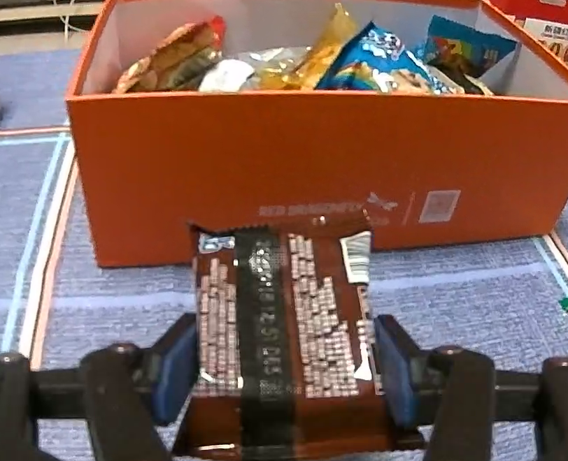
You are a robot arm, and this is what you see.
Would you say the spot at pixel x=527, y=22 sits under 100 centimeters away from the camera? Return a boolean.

false

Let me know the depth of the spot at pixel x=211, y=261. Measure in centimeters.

16.1 centimeters

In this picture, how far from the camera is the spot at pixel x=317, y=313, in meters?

0.150 meters

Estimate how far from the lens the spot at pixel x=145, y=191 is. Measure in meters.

0.241 meters

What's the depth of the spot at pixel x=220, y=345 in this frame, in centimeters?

14.2 centimeters

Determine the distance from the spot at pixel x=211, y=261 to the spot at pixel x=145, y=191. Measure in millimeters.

96 millimeters

